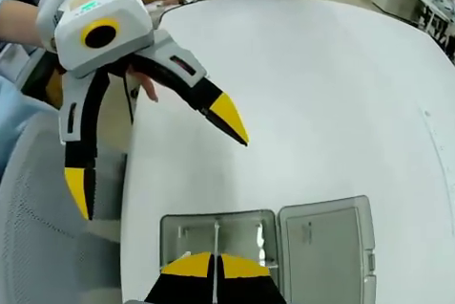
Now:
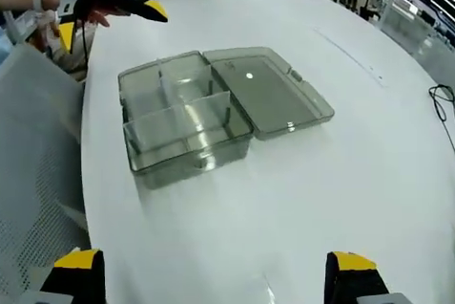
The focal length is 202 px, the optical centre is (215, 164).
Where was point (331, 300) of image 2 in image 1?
on the gripper
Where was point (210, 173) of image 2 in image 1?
out of view
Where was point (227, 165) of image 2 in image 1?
out of view
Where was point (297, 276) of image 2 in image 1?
out of view
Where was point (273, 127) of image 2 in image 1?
out of view
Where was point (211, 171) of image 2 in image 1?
out of view
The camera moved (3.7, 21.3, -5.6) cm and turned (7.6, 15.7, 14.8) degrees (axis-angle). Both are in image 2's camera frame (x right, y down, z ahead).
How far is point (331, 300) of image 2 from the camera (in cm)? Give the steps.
In image 1: it moves with the camera, so can't triangulate
Estimated depth ~ 6.6 cm
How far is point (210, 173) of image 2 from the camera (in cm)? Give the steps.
In image 1: out of view, so can't triangulate
Estimated depth ~ 21.6 cm
